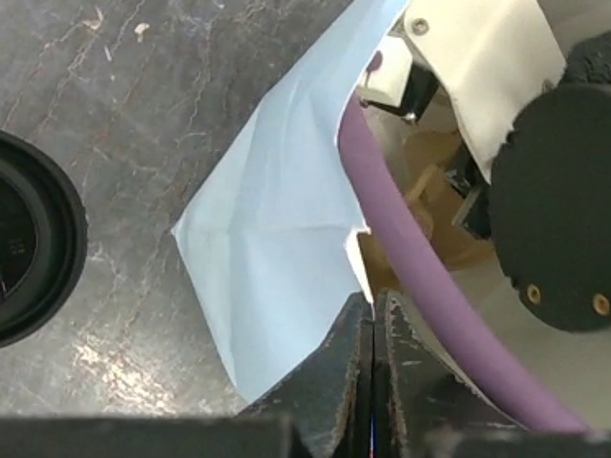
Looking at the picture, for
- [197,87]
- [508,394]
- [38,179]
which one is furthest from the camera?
[197,87]

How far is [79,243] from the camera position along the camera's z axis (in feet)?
0.883

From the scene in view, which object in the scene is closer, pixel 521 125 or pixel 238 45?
pixel 521 125

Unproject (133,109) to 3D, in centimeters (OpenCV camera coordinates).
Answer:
(-9.6, -6.8, 37.5)

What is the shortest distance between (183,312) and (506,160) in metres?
0.268

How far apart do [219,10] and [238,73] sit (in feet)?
0.122

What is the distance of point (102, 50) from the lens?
1.218ft

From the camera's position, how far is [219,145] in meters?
0.384

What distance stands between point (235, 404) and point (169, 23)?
22.5 centimetres

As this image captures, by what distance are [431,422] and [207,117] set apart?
1.074ft

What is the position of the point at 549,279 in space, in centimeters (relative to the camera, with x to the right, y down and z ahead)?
(5.5, 1.2, 14.1)

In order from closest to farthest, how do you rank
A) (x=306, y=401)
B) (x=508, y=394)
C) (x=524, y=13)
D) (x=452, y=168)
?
(x=306, y=401)
(x=508, y=394)
(x=524, y=13)
(x=452, y=168)

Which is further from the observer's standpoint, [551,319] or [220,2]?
[220,2]

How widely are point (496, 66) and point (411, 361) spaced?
0.142 metres

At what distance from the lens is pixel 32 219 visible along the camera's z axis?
253mm

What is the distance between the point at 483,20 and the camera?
0.210 meters

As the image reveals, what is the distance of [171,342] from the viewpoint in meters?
0.384

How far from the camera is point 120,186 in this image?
0.376 m

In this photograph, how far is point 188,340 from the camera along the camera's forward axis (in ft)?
1.264

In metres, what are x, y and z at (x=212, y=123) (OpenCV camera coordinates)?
(-0.053, -0.061, 0.383)

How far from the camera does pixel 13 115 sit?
1.198ft

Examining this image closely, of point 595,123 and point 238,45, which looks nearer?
point 595,123

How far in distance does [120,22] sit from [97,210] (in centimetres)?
10.6
